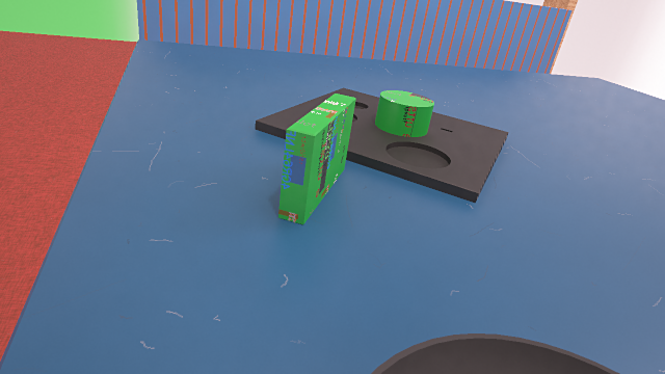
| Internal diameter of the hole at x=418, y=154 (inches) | 2.1 |
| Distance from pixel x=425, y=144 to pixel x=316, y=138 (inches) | 6.8 |
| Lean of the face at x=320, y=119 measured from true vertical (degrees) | 89 |
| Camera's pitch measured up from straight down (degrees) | 63 |
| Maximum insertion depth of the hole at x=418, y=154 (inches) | 0.2 |
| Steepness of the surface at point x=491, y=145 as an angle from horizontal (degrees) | 0 |
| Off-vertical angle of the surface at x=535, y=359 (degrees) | 22 |
